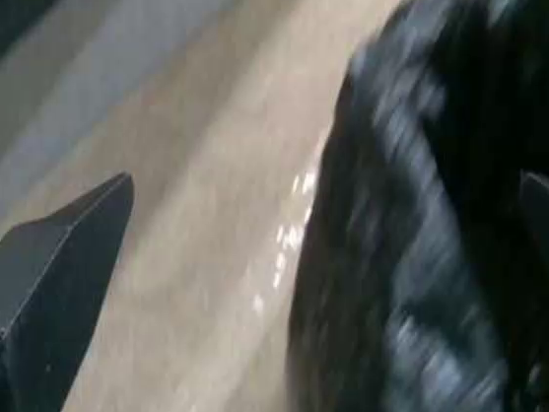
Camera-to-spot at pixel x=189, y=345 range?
Approx. 420mm
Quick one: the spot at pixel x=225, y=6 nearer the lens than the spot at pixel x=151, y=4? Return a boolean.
False
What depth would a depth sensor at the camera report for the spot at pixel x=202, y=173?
Approx. 497mm
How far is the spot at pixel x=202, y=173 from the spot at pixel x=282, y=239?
Approx. 98mm
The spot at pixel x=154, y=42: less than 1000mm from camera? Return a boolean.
True
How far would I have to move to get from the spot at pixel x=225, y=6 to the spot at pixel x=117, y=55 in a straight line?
Approx. 154mm
